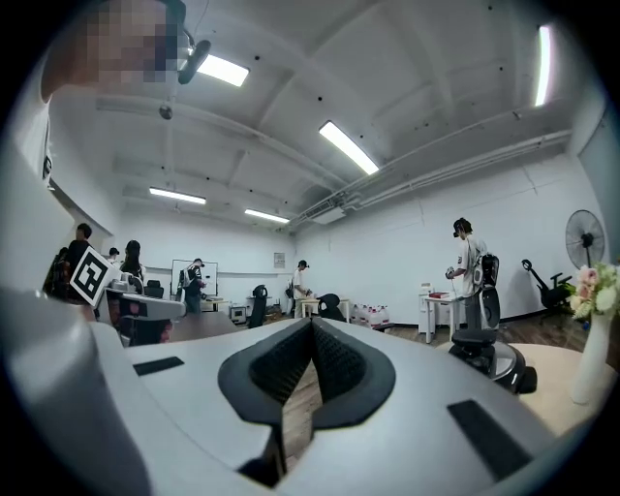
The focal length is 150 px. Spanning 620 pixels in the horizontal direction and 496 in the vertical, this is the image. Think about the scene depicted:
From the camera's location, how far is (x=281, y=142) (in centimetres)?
220.6

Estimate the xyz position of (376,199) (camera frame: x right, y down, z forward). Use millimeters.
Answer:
(1366, -1035, 2927)

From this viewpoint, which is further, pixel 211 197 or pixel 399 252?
pixel 211 197

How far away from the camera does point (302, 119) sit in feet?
6.59

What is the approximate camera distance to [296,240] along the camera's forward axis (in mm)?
5789

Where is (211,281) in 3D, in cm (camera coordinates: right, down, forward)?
(-283.0, 96.5, 353.7)

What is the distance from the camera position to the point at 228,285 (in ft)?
12.93

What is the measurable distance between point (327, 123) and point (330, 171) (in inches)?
66.23

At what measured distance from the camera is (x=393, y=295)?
2823mm

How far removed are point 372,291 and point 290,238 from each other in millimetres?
3656

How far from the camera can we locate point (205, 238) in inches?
148.81

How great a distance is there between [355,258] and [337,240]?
81.3 cm

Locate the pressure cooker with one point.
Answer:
[492,356]

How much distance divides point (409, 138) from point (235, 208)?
15.919 feet

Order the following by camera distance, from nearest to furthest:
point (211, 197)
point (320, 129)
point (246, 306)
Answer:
point (320, 129), point (211, 197), point (246, 306)

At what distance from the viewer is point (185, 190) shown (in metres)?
2.91

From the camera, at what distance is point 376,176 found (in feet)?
9.42

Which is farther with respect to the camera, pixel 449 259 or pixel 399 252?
pixel 399 252
